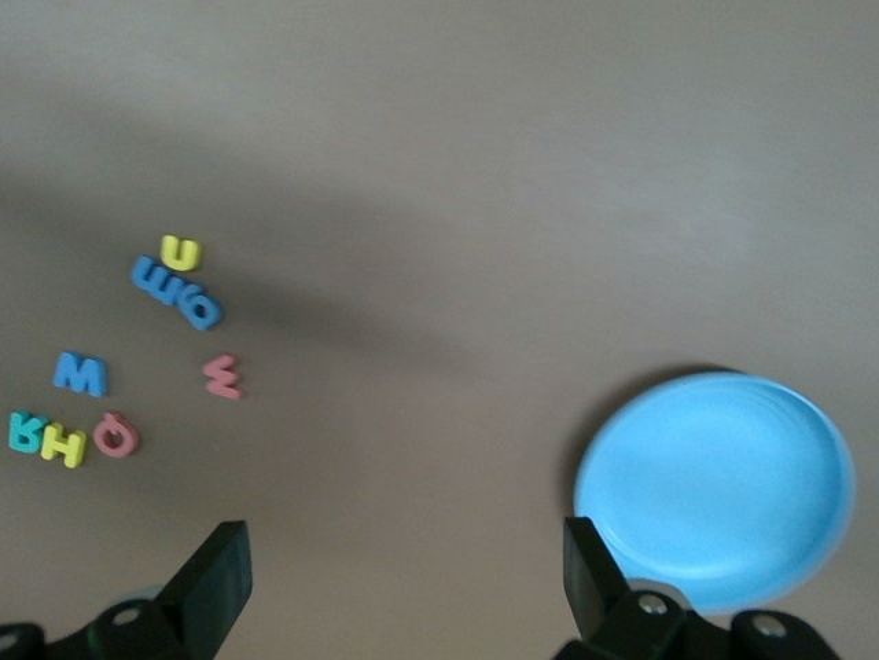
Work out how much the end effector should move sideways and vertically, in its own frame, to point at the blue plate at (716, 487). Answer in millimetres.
right by 225 mm / down by 88 mm
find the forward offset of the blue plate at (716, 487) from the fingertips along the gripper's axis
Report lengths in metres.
approx. 0.234 m
